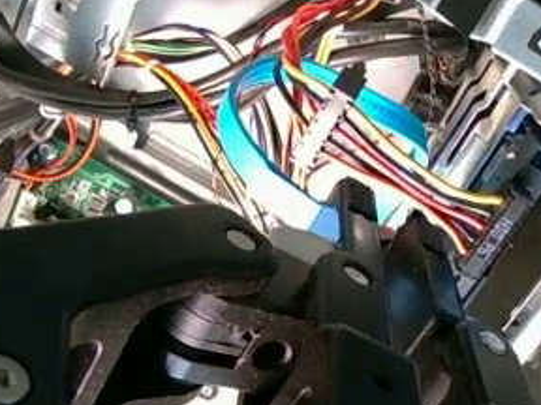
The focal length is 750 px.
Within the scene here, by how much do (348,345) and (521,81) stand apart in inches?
4.74

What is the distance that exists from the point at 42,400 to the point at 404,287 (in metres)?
0.09

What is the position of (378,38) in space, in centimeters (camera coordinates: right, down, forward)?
(3.7, -5.5, 25.7)

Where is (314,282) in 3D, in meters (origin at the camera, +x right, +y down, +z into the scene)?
(0.007, 0.013, 0.119)

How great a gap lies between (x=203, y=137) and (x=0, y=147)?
0.345ft

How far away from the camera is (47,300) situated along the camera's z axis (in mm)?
85

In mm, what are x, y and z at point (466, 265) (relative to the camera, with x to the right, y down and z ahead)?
(47, 15, 176)

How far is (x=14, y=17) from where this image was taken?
1.119 feet

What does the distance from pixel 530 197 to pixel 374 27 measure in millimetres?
103

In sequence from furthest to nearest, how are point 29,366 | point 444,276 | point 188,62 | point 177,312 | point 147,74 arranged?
point 188,62 → point 147,74 → point 444,276 → point 177,312 → point 29,366

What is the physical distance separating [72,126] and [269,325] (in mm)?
240

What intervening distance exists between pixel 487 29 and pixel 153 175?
22.5cm

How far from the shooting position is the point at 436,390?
0.12 metres

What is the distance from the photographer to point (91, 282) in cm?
9.1

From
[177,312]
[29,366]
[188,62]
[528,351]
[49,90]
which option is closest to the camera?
[29,366]

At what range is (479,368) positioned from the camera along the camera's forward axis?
0.12 meters

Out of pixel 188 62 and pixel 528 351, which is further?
pixel 188 62

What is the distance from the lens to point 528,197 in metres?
0.17

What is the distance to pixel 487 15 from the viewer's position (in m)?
0.15

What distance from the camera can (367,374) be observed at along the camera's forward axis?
9.2cm

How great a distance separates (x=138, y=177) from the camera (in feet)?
1.17

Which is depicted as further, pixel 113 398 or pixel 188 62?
pixel 188 62

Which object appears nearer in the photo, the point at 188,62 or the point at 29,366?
the point at 29,366
